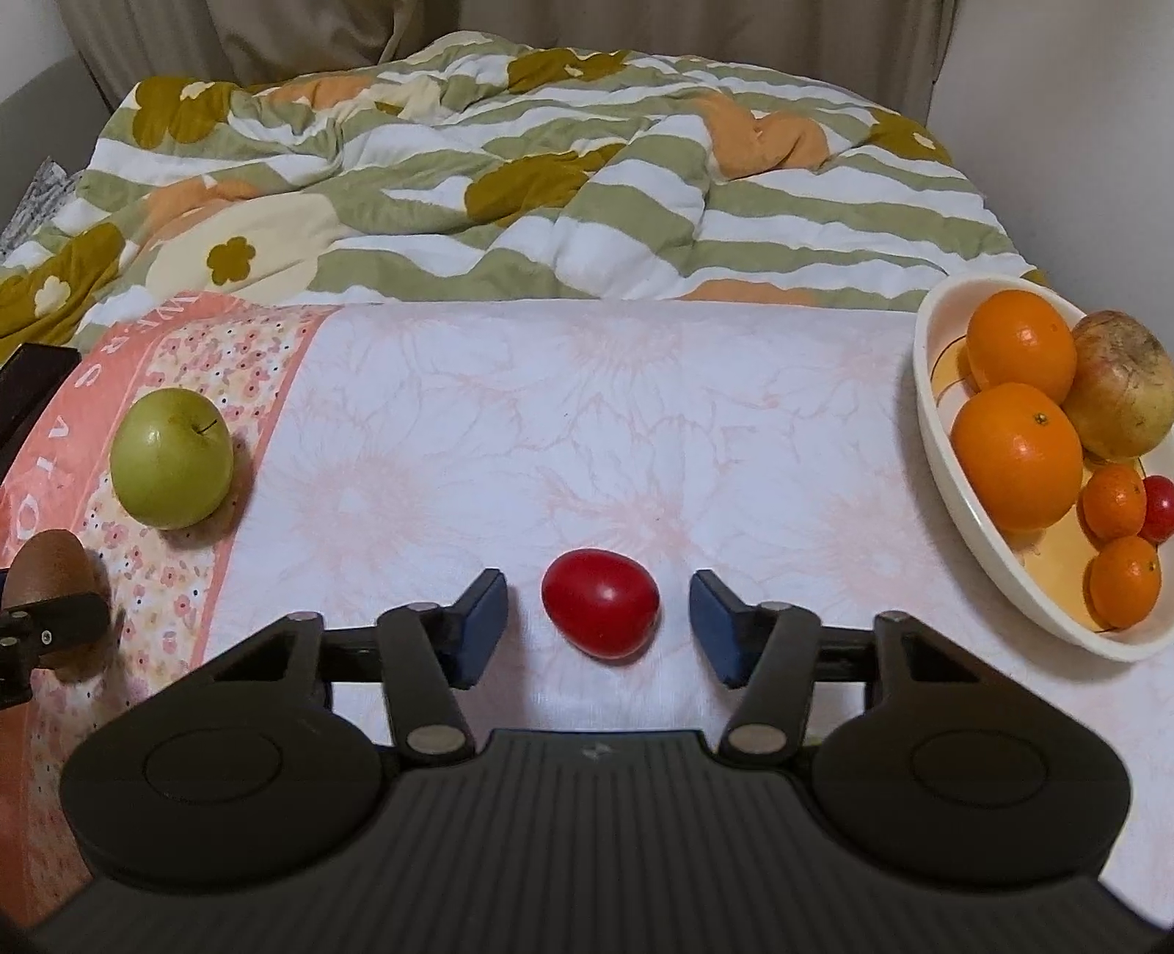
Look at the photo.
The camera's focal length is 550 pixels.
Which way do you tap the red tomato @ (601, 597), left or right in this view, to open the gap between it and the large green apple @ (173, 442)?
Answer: Right.
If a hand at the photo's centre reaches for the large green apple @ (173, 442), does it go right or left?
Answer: Left.
